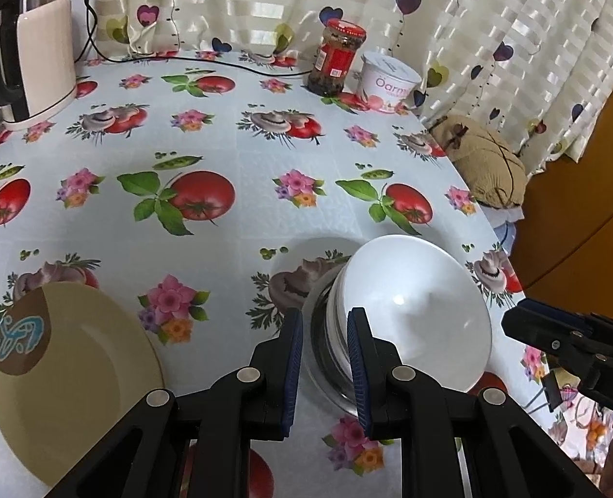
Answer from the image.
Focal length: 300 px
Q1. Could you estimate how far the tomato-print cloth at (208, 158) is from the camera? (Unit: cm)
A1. Around 31.0 cm.

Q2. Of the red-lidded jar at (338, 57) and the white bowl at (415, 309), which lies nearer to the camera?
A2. The white bowl.

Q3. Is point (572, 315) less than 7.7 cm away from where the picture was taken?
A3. No.

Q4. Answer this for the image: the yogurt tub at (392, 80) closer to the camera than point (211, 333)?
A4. No.

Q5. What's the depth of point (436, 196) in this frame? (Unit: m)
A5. Around 0.382 m.

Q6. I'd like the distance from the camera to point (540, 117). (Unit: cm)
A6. Around 63.4 cm.

